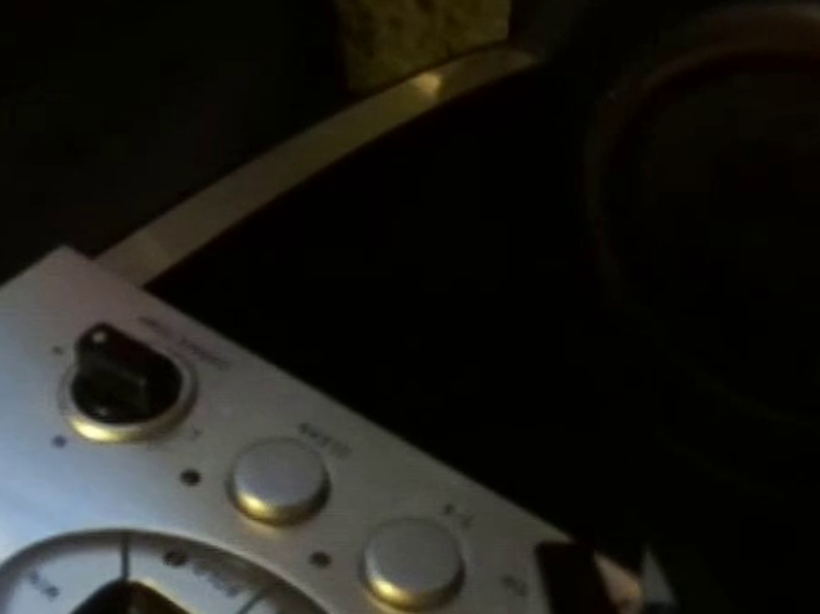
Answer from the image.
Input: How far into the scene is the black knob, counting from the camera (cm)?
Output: 20.5
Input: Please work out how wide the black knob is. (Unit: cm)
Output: 1.7
